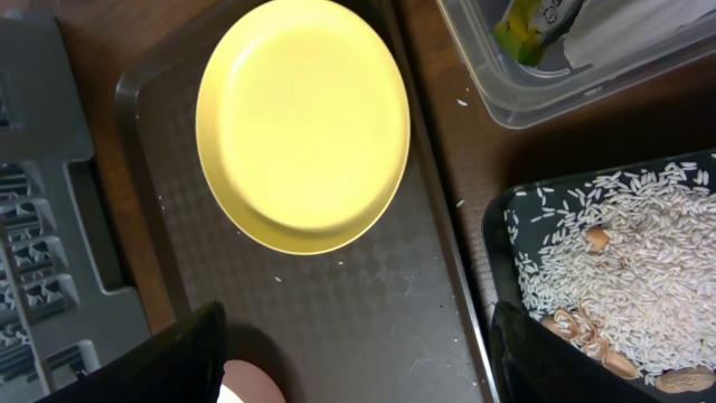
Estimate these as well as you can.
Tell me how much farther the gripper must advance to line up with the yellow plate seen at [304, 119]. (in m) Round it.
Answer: 0.21 m.
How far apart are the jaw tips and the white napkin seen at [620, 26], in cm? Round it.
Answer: Distance is 18 cm.
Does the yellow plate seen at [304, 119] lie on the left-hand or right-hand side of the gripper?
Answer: Should be left.
